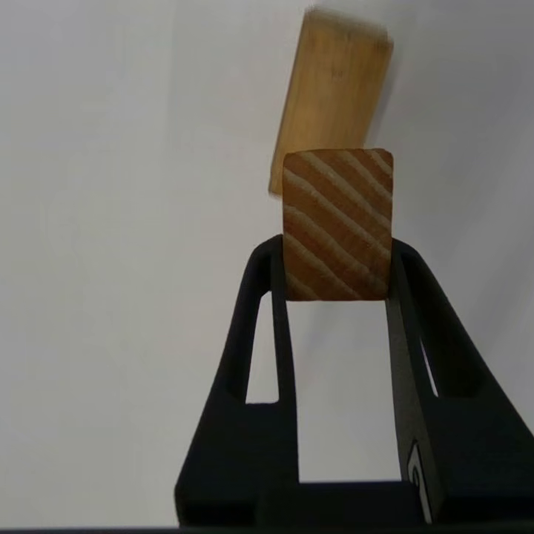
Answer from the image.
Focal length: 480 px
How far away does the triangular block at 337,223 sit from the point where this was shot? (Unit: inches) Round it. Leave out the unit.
4
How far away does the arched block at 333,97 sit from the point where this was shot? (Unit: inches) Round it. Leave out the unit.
6
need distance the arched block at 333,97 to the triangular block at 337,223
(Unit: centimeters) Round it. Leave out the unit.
7
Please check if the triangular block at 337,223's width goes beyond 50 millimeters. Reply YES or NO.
NO.
